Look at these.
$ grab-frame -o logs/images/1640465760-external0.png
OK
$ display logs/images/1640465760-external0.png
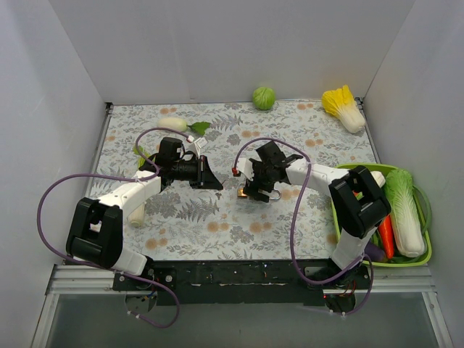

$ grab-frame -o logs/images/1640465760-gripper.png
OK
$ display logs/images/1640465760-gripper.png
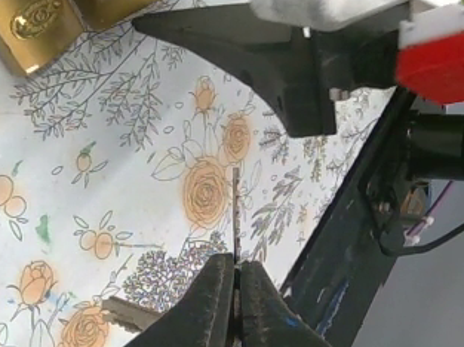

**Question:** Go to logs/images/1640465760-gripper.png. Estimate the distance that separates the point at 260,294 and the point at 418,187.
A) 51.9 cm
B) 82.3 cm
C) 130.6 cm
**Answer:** A

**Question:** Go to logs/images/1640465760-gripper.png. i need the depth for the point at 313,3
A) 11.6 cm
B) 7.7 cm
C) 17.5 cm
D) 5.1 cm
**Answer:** A

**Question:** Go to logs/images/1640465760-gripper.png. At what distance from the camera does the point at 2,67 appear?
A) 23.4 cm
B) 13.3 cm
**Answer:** A

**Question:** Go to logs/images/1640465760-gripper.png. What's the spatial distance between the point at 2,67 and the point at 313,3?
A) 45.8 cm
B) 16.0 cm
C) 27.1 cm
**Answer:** B

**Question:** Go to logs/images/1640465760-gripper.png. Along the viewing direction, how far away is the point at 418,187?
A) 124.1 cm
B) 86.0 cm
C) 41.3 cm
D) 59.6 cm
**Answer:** D

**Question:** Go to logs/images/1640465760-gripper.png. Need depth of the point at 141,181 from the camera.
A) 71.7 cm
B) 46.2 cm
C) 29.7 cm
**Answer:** C

